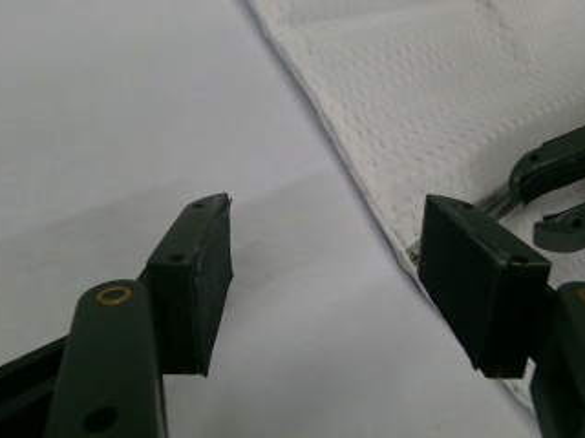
Which of point column 238, row 114 or point column 99, row 252 is the shorter distance from the camera?
Answer: point column 99, row 252
Could you estimate how far point column 481, row 314 is from the camera? Answer in inches. Just the number.
Answer: 3.1
With point column 574, row 300 as zero, what's the depth of point column 99, row 172? Answer in inches. Just the number.
Answer: 2.5
